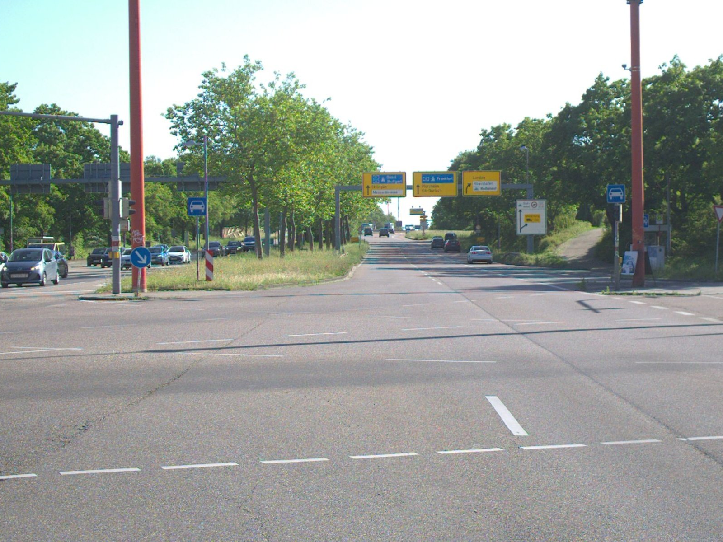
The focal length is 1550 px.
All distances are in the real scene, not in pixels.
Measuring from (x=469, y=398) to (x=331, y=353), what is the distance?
19.1ft

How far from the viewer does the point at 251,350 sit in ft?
71.9

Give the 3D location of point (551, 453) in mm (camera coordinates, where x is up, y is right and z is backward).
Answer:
(-1363, 1433, -11667)

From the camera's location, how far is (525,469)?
1087cm

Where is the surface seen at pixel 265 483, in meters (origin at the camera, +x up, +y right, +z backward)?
(-1.39, -0.63, -10.15)

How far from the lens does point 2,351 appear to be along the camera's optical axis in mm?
21894

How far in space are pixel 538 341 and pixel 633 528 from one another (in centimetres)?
1564

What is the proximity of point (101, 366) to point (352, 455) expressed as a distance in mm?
8386

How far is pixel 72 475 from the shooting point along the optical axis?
415 inches

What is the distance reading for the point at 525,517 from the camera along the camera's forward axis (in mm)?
8986

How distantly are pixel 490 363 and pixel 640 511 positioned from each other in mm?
10746

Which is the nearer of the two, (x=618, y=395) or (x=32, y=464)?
(x=32, y=464)

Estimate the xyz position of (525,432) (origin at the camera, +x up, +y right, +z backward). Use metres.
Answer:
(-1.35, 1.37, -12.96)

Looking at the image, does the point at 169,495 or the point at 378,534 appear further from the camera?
the point at 169,495

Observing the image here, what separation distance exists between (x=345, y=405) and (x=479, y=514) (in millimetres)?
5803

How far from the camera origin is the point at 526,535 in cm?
836

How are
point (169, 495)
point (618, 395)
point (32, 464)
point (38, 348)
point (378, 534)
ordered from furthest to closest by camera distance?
point (38, 348) → point (618, 395) → point (32, 464) → point (169, 495) → point (378, 534)

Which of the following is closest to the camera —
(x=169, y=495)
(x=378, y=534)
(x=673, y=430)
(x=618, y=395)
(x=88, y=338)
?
(x=378, y=534)

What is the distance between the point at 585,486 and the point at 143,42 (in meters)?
39.6

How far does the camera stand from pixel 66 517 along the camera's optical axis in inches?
352

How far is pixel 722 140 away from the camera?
73793mm

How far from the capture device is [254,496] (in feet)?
31.7
